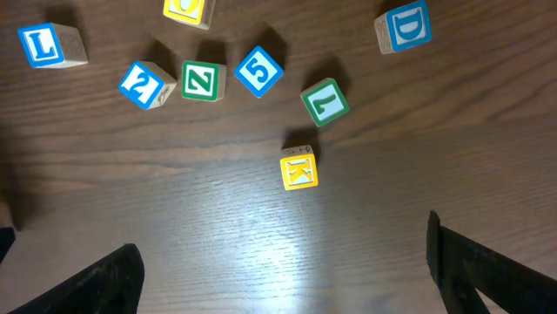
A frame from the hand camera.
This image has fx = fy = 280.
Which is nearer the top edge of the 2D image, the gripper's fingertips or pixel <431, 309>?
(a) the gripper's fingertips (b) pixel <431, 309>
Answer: (a)
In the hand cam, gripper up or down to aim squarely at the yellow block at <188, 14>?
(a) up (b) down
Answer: (a)
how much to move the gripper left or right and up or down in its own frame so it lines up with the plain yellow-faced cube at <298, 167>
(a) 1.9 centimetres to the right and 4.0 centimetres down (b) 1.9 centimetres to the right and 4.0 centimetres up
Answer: (a)
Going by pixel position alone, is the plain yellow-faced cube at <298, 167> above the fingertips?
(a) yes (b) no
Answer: (a)
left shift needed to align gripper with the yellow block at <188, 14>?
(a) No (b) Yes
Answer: (b)
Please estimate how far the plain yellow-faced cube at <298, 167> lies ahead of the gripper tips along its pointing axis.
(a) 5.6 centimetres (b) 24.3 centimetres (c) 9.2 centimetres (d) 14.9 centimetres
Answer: (d)
